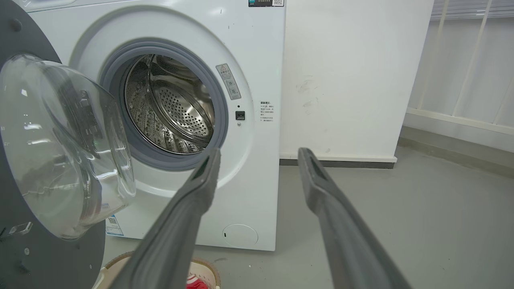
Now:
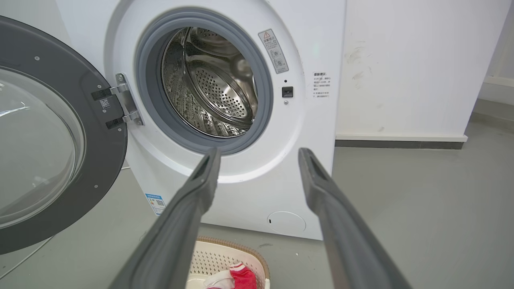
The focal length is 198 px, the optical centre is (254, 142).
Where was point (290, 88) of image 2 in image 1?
[243, 112]
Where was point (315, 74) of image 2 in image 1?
[261, 103]
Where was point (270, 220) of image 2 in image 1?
[225, 234]
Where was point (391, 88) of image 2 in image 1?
[334, 116]
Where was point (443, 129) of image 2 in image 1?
[377, 152]
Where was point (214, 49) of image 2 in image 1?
[179, 71]
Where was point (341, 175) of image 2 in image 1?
[293, 191]
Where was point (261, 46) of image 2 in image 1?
[218, 76]
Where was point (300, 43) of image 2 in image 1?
[250, 77]
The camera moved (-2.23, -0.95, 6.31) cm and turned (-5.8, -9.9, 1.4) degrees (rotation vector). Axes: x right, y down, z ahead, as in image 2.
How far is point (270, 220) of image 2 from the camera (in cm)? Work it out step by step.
Match in image 1: (225, 234)
Lens distortion: small
With the camera's turn undone = (225, 234) rotated by (5.8, 9.9, -1.4) degrees = (262, 210)
Parallax in y = 210 - 220 = -10 px
Pixels from centre = 210 - 142 = 68 px
Depth = (focal length × move down - pixels from centre × move ahead) / parallax = (198 × (-0.95) - 68 × 6.31) / (-10) = (-188.1 - 429.08) / (-10) = -617.18 / (-10) = 61.7 cm
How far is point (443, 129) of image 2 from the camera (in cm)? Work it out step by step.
Match in image 1: (377, 152)
Lens distortion: too large to triangulate
Depth ≈ 90.3 cm
